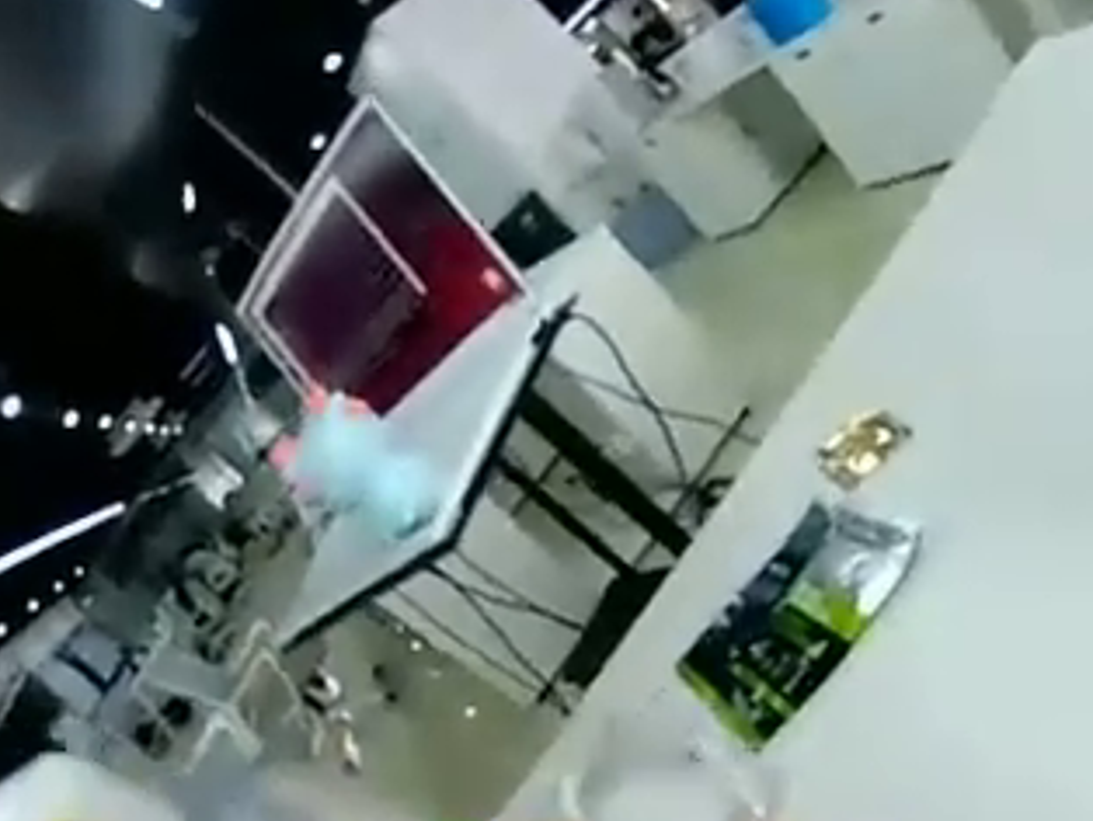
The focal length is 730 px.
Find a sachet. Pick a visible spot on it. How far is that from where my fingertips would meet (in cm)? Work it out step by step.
Where the fingertips would meet: pixel (705, 817), depth ≈ 12.8 cm
Sachet: pixel (798, 617), depth ≈ 41.9 cm
Ahead = object depth − fingertip depth = 41.9 − 12.8 = 29.1 cm
Right of the fingertips ≈ 7.9 cm
Down from the fingertips ≈ 0.2 cm
Total distance = √(ahead² + right² + down²) = √(29.1² + 7.9² + 0.2²) = 30.2 cm
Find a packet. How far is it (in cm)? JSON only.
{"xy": [865, 443], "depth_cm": 48.7}
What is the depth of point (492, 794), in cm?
191.3
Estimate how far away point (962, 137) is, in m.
2.326
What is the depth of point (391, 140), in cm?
52.1
